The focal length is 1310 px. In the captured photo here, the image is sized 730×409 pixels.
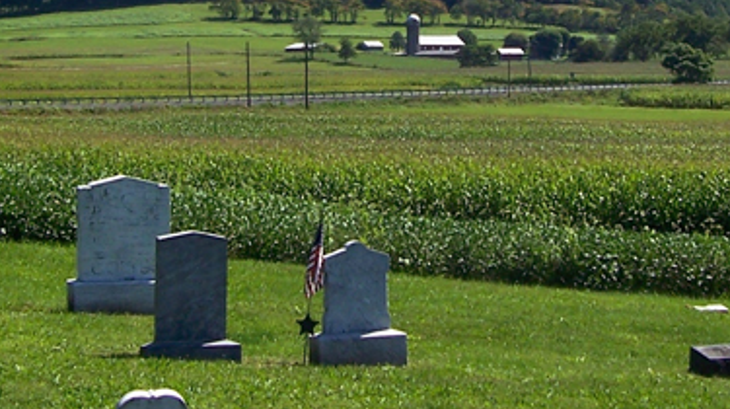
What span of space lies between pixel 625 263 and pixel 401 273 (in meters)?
4.13

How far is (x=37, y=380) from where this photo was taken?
12.1 meters

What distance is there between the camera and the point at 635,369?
1547 cm

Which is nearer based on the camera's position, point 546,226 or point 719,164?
point 546,226

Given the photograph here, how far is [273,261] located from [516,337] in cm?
814

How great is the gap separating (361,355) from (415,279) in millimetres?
9351

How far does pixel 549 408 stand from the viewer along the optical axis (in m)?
12.2

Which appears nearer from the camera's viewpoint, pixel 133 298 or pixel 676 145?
pixel 133 298

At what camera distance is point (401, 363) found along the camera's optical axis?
47.6 feet

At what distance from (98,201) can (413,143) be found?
33282 mm

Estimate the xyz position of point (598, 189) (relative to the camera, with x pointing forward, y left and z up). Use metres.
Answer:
(31.94, -5.66, 0.36)

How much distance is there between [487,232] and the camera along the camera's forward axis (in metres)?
25.6

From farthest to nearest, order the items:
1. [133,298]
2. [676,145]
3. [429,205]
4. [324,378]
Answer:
1. [676,145]
2. [429,205]
3. [133,298]
4. [324,378]

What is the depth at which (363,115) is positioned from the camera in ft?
242

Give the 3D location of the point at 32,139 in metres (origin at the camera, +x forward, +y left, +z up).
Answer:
(40.66, 10.38, 2.03)

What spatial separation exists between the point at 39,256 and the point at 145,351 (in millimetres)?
10598

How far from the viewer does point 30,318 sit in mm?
16496

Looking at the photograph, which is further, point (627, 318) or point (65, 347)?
point (627, 318)

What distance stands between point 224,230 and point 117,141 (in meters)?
16.6

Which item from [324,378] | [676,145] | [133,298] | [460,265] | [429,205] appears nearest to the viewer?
[324,378]

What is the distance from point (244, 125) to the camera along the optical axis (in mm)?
64296

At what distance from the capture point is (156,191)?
17.2 meters

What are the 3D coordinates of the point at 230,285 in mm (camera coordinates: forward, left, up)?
(21302, 2180, -1309)
